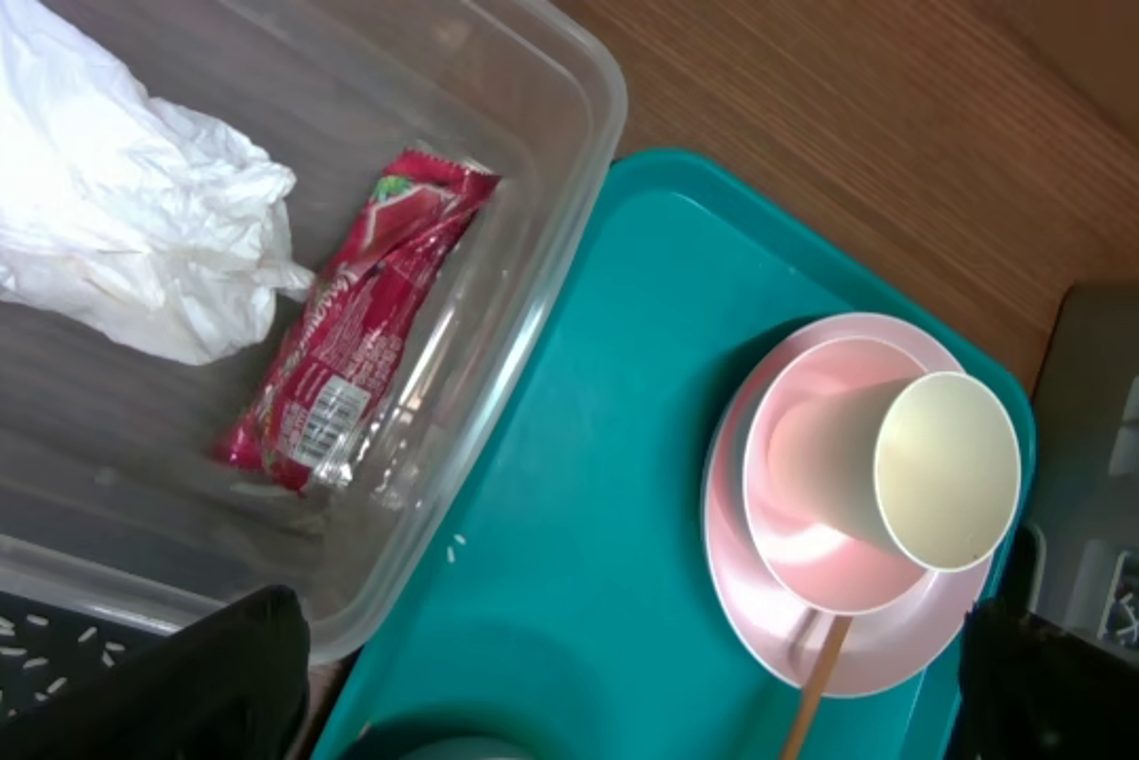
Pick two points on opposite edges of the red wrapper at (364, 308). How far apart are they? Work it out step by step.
True size ≈ 13.2 cm
Edges: (277, 480), (440, 158)
Size in pixels = √((440 - 277)² + (480 - 158)²) = 361 px
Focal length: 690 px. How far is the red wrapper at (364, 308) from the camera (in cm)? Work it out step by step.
Depth = focal length × true size / size in pixels = 690 × 13.2 / 361 = 25.2 cm
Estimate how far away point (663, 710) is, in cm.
31.2
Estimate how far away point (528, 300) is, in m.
0.188
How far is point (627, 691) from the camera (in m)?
0.305
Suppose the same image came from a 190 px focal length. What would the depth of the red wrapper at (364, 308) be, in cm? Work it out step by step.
Depth = focal length × true size / size in pixels = 190 × 13.2 / 361 = 6.9 cm
